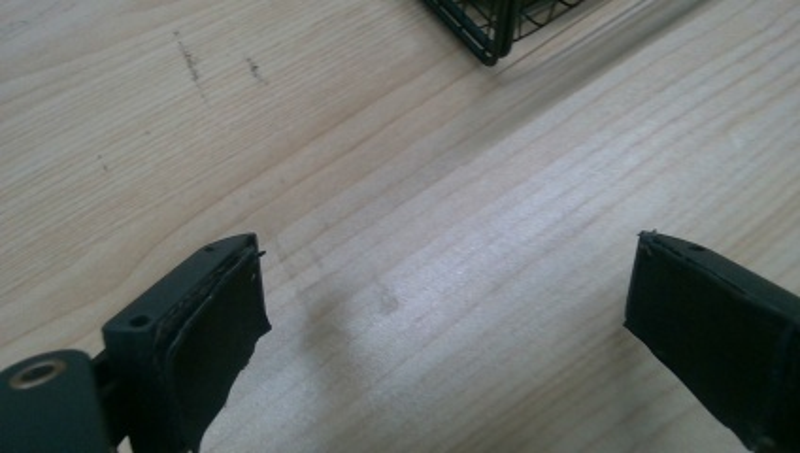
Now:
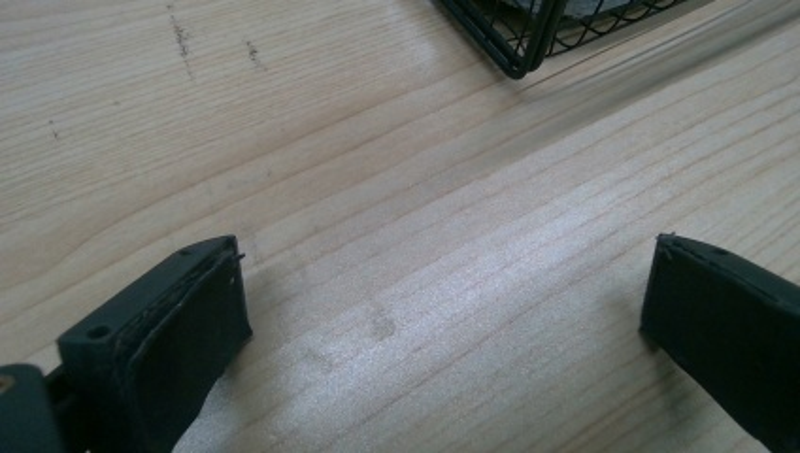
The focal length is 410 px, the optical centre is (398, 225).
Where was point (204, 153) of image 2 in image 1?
[226, 169]
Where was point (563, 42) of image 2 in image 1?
[533, 20]
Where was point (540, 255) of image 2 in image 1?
[519, 229]
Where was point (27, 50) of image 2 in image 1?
[68, 93]
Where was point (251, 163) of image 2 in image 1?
[266, 173]
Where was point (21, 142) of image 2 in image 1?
[81, 177]
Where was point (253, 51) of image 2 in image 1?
[254, 67]
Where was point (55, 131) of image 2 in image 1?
[104, 164]
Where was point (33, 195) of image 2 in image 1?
[98, 222]
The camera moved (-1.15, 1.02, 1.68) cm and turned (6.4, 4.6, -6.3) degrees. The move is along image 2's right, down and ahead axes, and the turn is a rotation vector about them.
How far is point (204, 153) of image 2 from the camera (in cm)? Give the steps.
In image 1: (226, 169)
Lens distortion: small
Without the rotation = (226, 169) rotated by (-6.4, -4.6, 6.3) degrees = (193, 193)
Parallax in y = 193 - 153 = 40 px
Pixels from centre = 193 - 225 = -32 px
Depth = (focal length × move down - pixels from centre × move ahead) / parallax = (410 × 1.02 - (-32) × 1.68) / 40 = (418.2 - (-53.76)) / 40 = 471.96 / 40 = 11.8 cm
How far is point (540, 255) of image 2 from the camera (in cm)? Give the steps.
In image 1: (519, 229)
Lens distortion: small
Without the rotation = (519, 229) rotated by (-6.4, -4.6, 6.3) degrees = (481, 286)
Parallax in x = 481 - 540 = -59 px
Pixels from centre = 481 - 398 = 83 px
Depth = (focal length × move right - pixels from centre × move ahead) / parallax = (410 × (-1.15) - 83 × 1.68) / (-59) = (-471.5 - 139.44) / (-59) = -610.94 / (-59) = 10.4 cm
